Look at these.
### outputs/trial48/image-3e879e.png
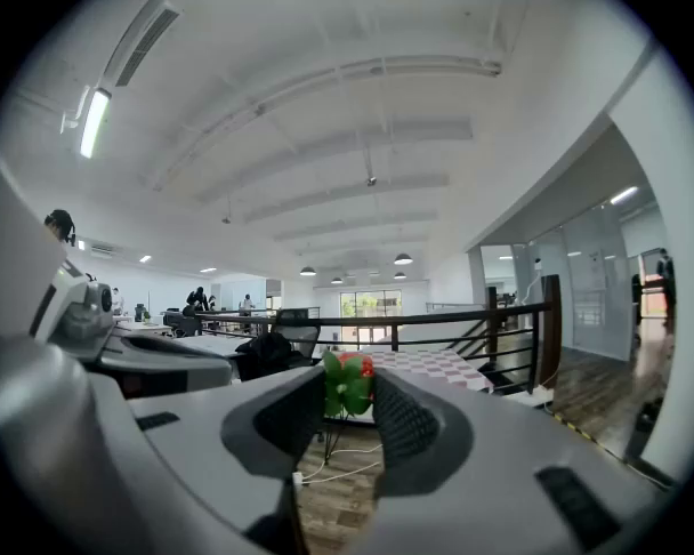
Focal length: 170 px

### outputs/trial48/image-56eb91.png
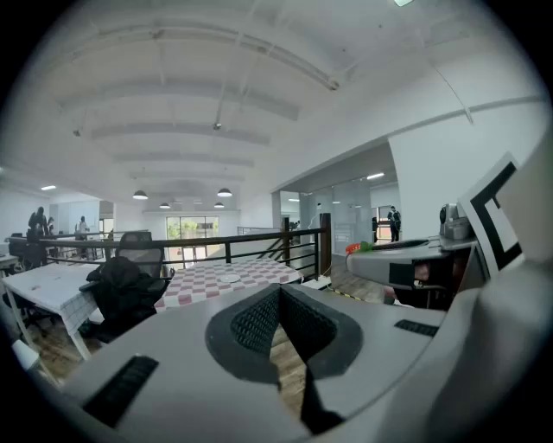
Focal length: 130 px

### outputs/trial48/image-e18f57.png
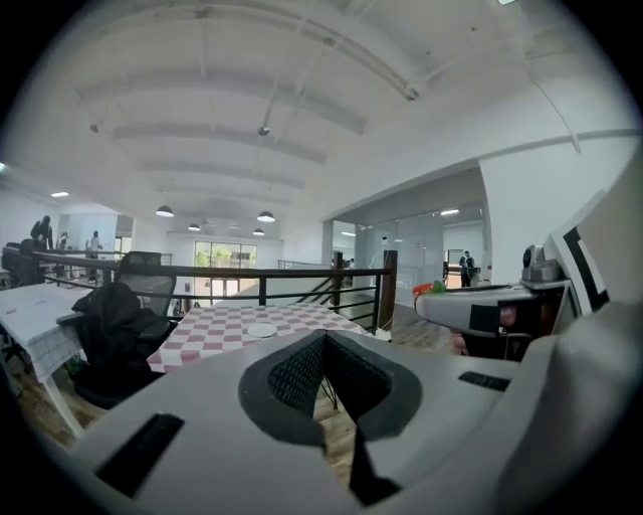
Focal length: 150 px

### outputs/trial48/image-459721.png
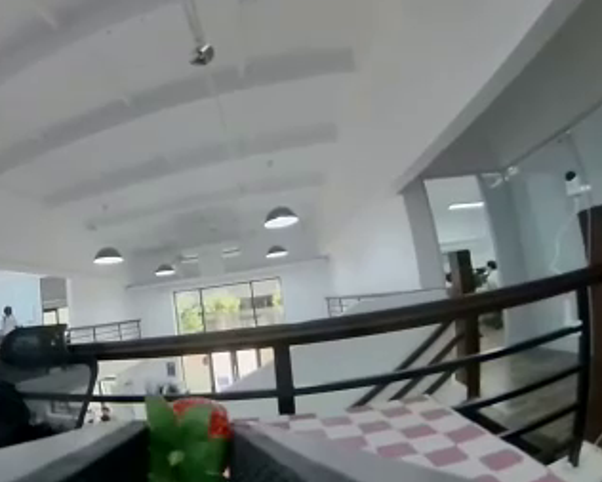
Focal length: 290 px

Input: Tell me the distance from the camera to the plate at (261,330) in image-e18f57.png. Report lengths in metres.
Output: 0.7 metres
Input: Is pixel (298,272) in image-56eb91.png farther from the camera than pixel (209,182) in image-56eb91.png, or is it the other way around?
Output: pixel (209,182) in image-56eb91.png
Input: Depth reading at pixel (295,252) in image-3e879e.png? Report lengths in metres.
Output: 6.6 metres
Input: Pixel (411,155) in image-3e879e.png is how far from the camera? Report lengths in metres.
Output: 2.7 metres
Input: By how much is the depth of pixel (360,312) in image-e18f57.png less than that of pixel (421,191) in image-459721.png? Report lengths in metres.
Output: 0.8 metres
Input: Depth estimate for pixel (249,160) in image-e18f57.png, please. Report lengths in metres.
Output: 3.4 metres
